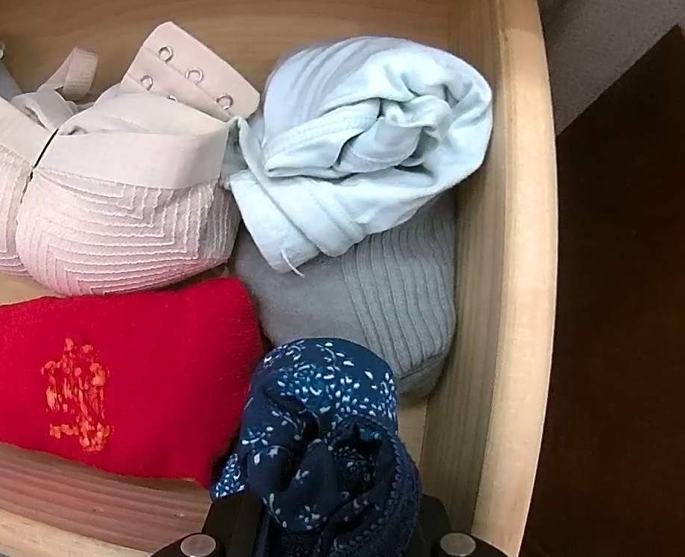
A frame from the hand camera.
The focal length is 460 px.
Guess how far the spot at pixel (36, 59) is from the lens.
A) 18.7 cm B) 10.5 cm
A
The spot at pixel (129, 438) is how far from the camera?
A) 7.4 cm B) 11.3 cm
B
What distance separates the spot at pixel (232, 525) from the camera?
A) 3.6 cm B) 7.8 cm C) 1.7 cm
B
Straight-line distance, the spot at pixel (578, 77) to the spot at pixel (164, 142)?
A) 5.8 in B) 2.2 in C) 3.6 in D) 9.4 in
A
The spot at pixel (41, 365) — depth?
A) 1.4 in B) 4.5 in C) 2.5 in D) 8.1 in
B
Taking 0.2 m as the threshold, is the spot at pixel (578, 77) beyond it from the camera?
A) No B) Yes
A
